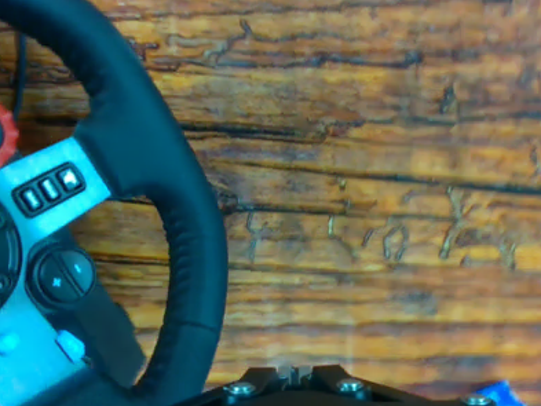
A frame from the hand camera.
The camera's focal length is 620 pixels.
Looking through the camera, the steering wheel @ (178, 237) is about 13 inches away.
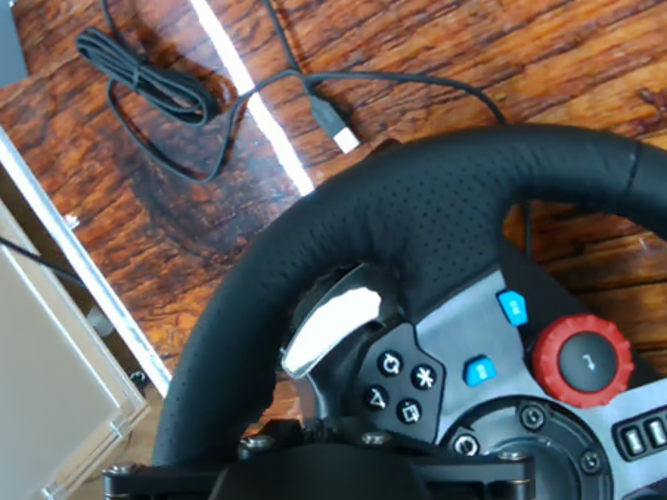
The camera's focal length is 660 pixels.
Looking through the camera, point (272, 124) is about 17 inches away.
